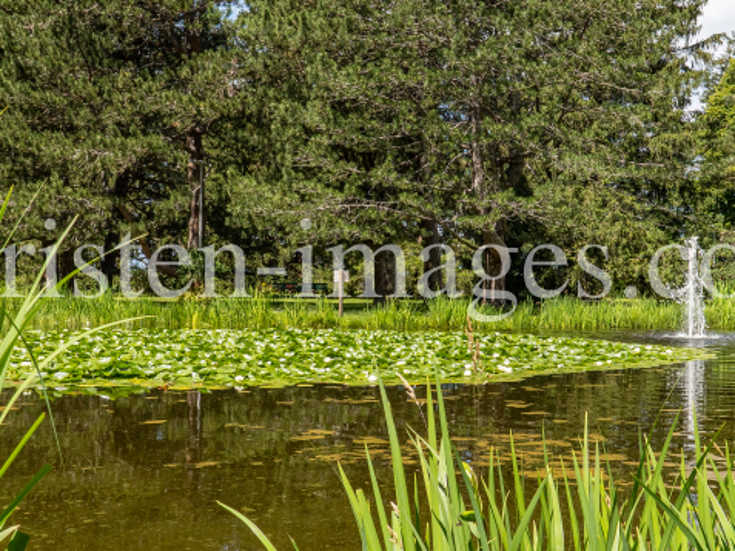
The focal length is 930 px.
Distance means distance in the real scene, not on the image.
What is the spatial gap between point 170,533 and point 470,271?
1479cm

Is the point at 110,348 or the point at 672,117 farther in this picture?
the point at 672,117

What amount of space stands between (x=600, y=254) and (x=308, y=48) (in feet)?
25.2

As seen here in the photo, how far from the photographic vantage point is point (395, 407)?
21.6ft

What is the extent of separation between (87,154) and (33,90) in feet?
5.72

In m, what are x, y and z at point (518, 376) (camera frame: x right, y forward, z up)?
(1.36, 8.32, -0.91)

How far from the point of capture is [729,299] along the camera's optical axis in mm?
17742

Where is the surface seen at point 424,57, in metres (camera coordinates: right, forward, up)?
(1.02, 16.49, 3.87)

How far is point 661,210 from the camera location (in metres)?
18.0

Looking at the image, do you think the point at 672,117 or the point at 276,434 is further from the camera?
the point at 672,117

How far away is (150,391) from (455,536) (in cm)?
634

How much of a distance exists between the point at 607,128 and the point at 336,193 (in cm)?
502

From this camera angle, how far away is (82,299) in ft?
45.9

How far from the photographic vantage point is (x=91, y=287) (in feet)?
66.5

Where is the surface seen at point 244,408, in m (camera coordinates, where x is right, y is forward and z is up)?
(-0.86, 6.51, -0.93)

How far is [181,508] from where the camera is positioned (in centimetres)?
379

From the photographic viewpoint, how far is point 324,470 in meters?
4.41

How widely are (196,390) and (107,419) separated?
144 cm

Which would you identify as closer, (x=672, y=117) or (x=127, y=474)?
(x=127, y=474)

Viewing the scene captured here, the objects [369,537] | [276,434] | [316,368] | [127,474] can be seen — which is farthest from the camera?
[316,368]

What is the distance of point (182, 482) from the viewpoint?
4.25 meters

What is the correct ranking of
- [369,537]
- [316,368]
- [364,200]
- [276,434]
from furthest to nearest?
1. [364,200]
2. [316,368]
3. [276,434]
4. [369,537]

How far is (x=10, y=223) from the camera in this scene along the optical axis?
1775cm
